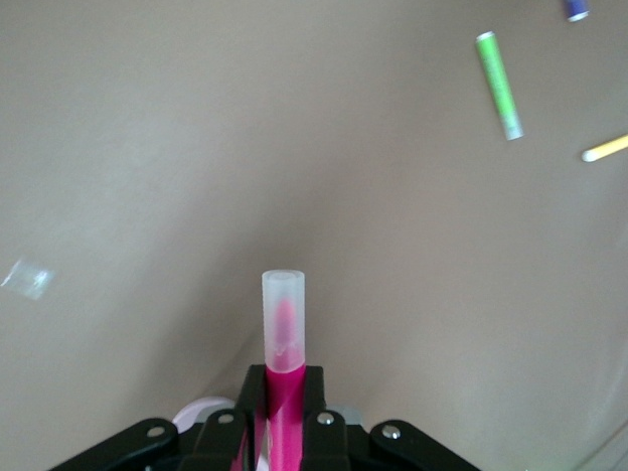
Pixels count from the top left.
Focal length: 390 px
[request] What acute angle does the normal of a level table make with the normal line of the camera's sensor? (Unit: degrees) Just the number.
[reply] 20
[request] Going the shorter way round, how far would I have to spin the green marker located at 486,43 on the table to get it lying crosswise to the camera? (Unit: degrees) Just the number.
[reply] 70
